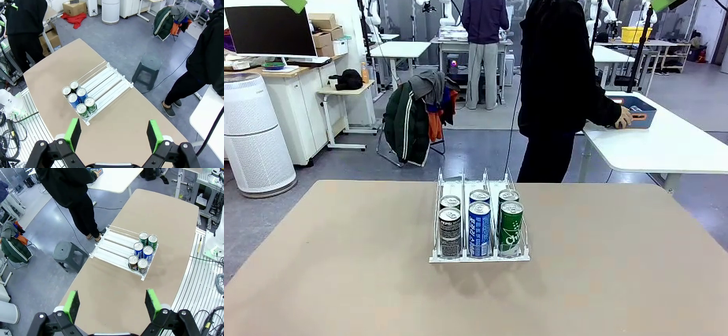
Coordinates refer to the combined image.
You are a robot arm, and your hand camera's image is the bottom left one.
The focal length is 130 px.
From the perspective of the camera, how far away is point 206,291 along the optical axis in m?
0.673

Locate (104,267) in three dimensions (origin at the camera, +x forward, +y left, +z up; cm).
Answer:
(78.4, 5.1, -8.7)

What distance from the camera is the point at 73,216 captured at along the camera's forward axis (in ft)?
5.017

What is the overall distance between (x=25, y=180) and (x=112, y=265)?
540.0 cm

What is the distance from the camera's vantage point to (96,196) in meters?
2.510

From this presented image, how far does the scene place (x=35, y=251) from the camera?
2.214 m

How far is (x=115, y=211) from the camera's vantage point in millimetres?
2236

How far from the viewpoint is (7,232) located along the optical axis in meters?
1.501

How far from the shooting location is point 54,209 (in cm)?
269.4

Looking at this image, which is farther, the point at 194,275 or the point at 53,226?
the point at 53,226

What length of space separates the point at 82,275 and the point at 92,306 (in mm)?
214

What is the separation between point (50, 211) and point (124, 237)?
259.8cm

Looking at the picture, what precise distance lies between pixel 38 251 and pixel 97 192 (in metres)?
1.782

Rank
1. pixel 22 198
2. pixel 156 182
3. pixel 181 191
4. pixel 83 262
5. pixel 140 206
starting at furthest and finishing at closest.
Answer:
pixel 22 198, pixel 156 182, pixel 181 191, pixel 83 262, pixel 140 206

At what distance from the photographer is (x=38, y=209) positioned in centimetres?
292.3

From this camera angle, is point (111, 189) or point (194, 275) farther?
point (111, 189)

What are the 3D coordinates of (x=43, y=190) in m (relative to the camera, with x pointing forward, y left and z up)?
(3.433, 2.334, 2.112)
